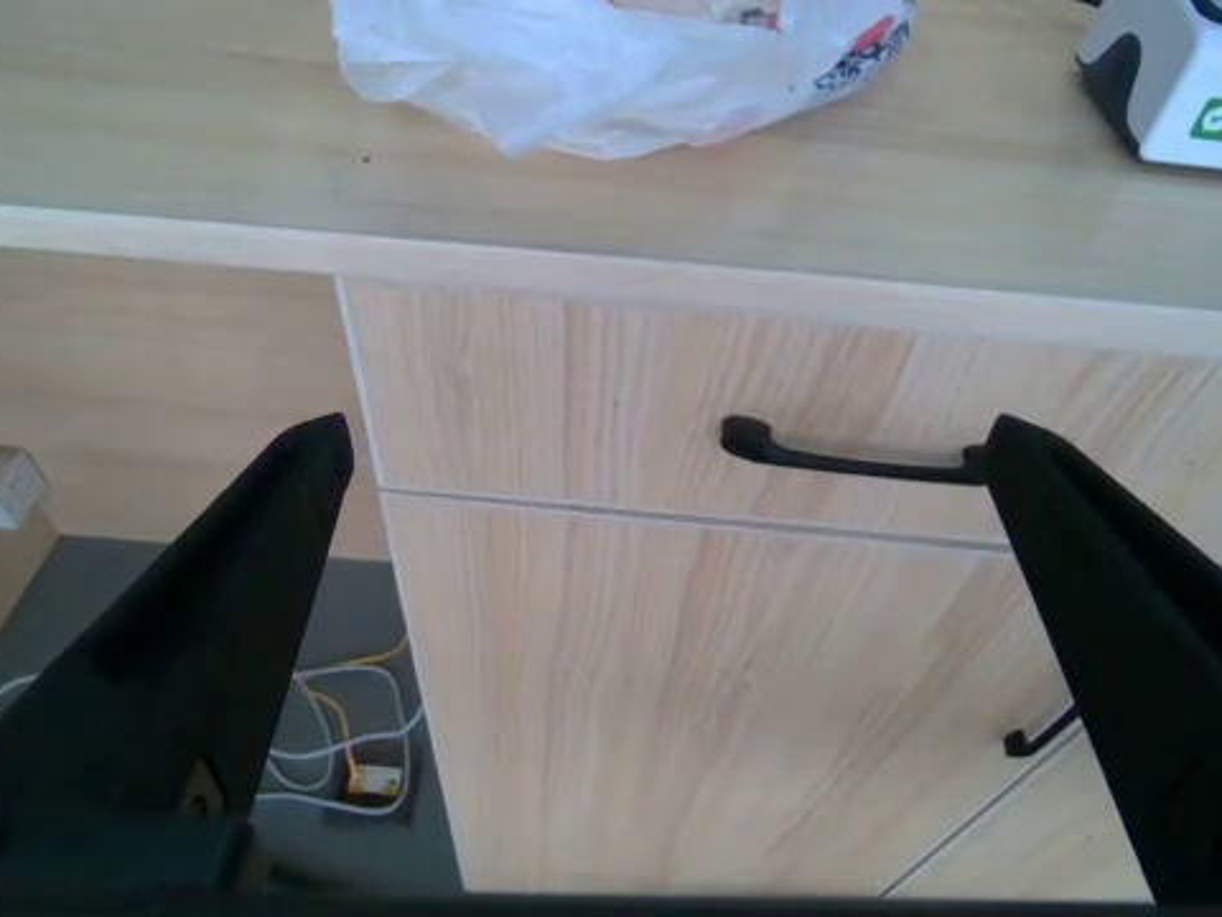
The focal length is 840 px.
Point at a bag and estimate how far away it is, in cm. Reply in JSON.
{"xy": [589, 77], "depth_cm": 28.5}
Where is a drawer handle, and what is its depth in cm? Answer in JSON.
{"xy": [752, 444], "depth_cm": 35.0}
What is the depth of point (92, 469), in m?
1.168
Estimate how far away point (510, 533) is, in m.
0.425
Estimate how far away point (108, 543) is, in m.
1.276
